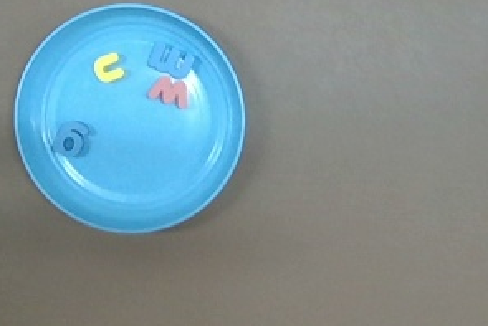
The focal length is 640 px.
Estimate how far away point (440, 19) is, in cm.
57.5
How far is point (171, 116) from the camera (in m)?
0.570
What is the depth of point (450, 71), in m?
0.578
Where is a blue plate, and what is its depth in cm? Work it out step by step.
Position in the image: (153, 179)
Endpoints: (14, 118), (245, 118)
Apparent span = 245 - 14 = 231 px
Actual span ≈ 19.9 cm
Depth = focal length * actual span / apparent span = 640 * 19.9 / 231 = 55.1 cm
